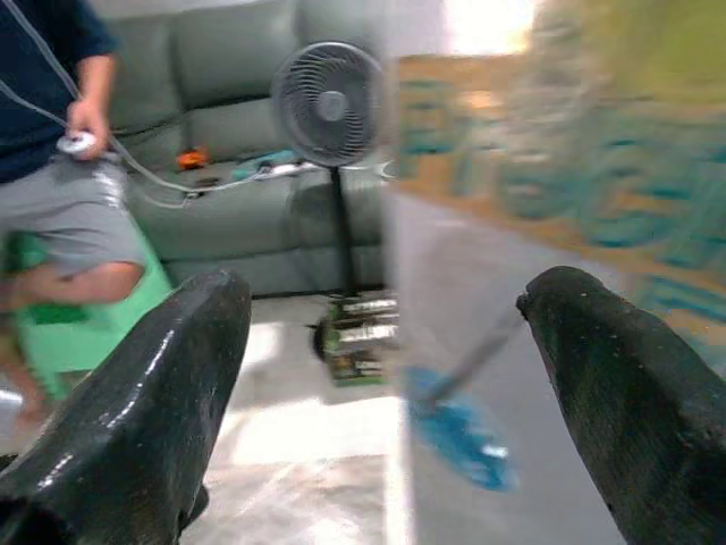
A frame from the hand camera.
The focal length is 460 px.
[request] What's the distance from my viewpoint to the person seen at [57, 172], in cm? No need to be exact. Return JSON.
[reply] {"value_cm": 98}
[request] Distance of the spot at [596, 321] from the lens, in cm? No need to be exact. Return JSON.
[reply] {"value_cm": 8}
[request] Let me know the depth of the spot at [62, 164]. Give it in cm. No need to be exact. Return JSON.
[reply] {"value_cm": 99}
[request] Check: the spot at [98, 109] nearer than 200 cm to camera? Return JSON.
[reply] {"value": true}
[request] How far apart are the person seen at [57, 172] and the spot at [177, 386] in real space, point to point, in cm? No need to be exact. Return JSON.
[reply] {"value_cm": 113}
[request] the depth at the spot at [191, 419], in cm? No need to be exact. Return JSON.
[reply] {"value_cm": 7}
